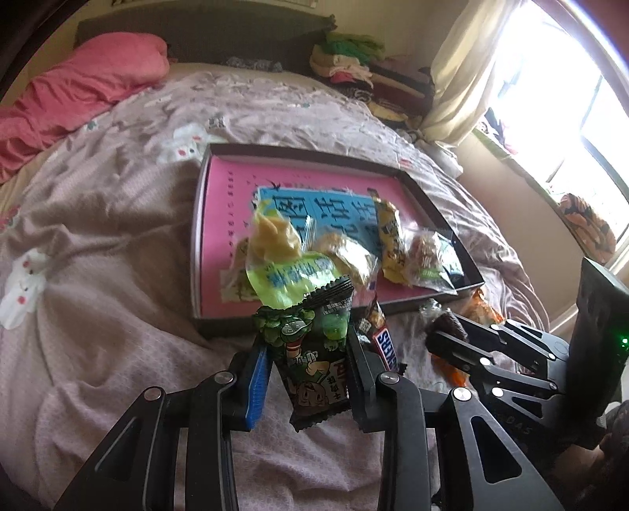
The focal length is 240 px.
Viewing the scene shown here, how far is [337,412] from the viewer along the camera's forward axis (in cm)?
10.2

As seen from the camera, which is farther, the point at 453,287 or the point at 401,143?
the point at 401,143

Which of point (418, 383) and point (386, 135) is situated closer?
point (418, 383)

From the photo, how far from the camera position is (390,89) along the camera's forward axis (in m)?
1.357

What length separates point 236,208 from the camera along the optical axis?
0.231 meters

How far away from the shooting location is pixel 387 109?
1.427 metres

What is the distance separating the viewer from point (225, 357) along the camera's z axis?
5.32 inches

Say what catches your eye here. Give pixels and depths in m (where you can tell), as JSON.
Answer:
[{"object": "rumpled lilac bedspread", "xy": [98, 255]}, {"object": "dark green pea packet", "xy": [315, 354], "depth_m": 0.101}]

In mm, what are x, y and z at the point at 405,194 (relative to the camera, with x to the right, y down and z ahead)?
(151, -117, 347)

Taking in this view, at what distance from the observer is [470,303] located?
8.82 inches

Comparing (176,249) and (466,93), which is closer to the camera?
(176,249)

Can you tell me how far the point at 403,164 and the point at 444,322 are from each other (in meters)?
0.438

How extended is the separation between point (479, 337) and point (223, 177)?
0.985ft

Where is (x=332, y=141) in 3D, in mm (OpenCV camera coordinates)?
(48, -263, 449)

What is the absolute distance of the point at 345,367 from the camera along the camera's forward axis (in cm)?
9.8

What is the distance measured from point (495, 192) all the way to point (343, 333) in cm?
186.1

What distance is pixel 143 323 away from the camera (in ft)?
0.386

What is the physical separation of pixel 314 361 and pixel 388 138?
2.457 ft
